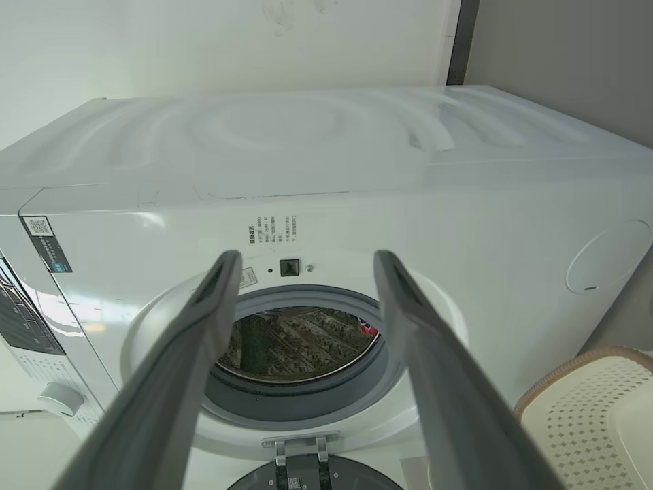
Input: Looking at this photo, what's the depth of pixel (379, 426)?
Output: Around 63.2cm.
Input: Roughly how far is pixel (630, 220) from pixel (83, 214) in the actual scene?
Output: About 58.7cm, straight-line.
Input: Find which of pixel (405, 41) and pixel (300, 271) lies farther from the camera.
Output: Pixel (405, 41) is the more distant one.
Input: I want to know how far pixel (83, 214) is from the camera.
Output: It's roughly 28.7cm from the lens.
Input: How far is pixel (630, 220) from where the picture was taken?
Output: About 40.1cm.
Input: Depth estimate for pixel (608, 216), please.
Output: 39.0cm from the camera.
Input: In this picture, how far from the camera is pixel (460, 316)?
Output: It's 44.7cm away.
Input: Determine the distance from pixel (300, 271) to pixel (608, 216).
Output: Estimated: 35.5cm.
